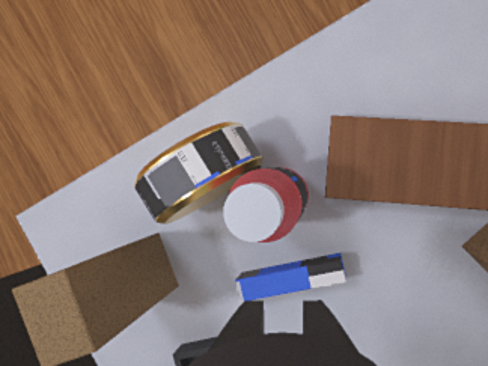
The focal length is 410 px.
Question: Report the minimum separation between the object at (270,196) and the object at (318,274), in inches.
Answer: around 1.2 inches

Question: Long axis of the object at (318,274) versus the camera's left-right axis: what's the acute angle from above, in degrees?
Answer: around 13°

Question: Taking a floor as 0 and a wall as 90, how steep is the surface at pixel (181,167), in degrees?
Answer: around 6°

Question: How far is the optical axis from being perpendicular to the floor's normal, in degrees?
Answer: around 77°

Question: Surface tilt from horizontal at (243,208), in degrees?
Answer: around 0°

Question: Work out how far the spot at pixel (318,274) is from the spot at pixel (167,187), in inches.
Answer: around 4.9 inches

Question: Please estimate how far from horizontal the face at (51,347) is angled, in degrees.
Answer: around 0°

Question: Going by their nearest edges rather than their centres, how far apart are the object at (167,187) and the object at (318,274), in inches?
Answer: around 2.4 inches

